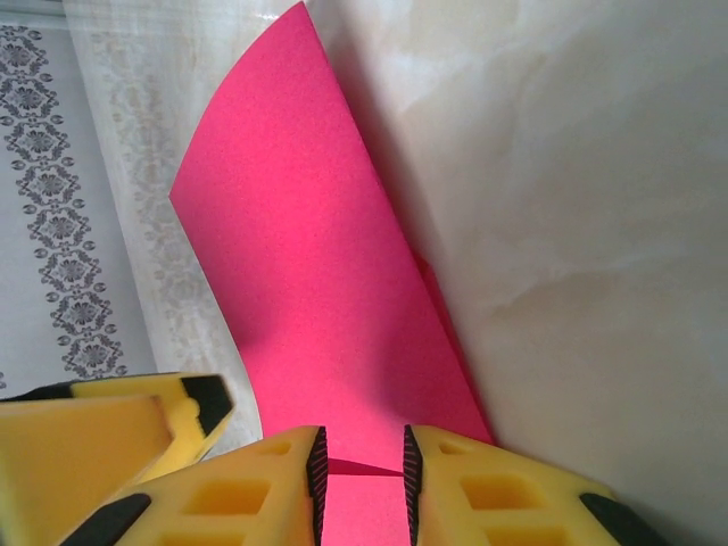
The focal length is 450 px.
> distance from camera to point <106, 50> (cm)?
36.5
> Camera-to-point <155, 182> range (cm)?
31.0
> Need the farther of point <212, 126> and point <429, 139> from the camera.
point <212, 126>
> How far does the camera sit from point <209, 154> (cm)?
12.1
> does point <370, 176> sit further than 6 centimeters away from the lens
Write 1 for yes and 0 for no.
1
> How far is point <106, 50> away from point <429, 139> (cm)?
39.8
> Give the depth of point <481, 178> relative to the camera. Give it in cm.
7.2
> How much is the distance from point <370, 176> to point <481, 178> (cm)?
2.3
